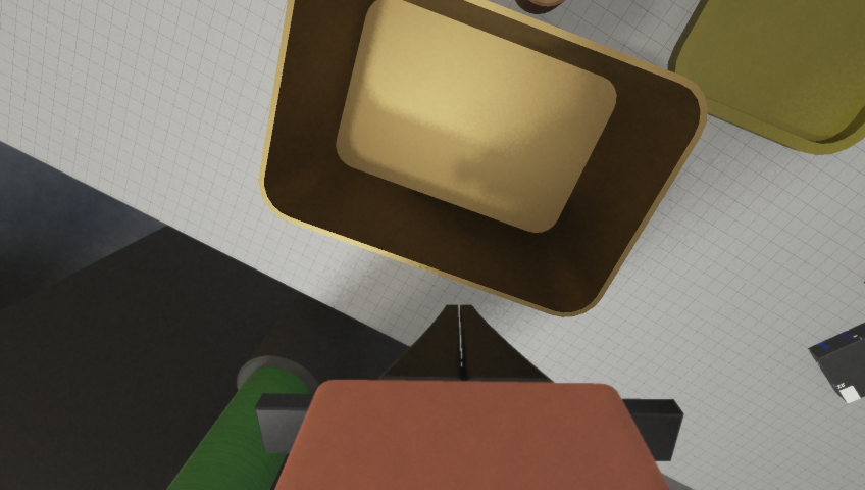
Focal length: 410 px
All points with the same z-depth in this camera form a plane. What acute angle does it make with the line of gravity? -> 66°.
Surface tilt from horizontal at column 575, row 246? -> 90°.
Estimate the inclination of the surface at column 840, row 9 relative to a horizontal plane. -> 0°.
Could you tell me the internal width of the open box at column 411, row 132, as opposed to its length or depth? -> 13 cm.
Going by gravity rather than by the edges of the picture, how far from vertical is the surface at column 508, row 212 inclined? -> 90°.
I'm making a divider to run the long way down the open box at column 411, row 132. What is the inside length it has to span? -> 19 cm.
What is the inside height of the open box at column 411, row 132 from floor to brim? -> 12 cm.
